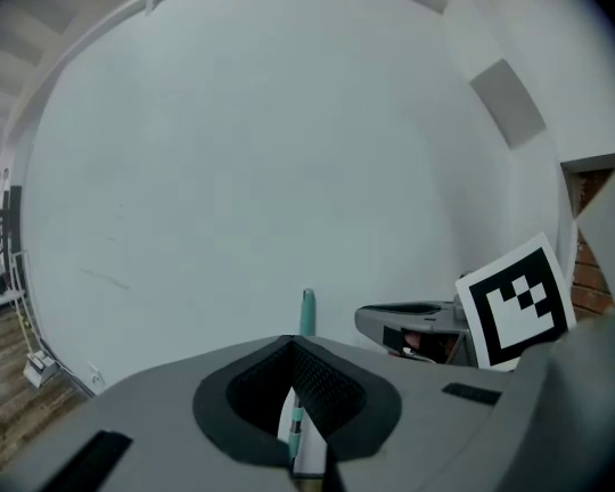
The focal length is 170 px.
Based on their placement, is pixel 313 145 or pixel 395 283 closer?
pixel 313 145

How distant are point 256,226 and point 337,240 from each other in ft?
0.489

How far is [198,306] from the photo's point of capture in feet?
1.003

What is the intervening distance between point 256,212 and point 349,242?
6.93 inches

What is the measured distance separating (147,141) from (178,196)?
171 mm

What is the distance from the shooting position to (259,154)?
28.6 centimetres

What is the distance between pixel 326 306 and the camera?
0.325 meters

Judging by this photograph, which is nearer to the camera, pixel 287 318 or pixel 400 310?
pixel 400 310

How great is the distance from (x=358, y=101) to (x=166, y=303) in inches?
23.38

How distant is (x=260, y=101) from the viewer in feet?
0.897

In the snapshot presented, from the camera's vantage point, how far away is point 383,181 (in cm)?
30.9

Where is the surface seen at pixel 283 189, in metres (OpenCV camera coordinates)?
(-0.042, -0.101, 0.296)

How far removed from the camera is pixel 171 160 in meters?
0.269

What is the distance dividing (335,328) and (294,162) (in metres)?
0.332

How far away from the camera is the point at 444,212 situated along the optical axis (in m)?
0.326

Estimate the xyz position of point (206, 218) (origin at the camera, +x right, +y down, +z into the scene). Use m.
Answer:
(-0.189, -0.054, 0.290)

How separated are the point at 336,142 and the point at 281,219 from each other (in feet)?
0.577

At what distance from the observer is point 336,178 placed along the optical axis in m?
0.302

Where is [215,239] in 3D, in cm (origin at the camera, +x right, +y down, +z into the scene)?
(-17.2, -1.3, 29.5)

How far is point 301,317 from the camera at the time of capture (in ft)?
1.055
